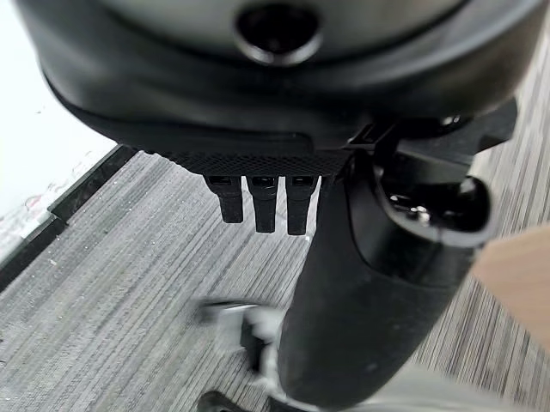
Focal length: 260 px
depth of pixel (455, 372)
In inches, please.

24 inches.

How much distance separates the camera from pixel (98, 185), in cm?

55 centimeters.

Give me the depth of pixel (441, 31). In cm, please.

4 centimeters.

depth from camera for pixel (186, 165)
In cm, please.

9 centimeters.

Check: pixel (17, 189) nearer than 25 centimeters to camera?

No.

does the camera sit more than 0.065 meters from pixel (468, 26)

No.

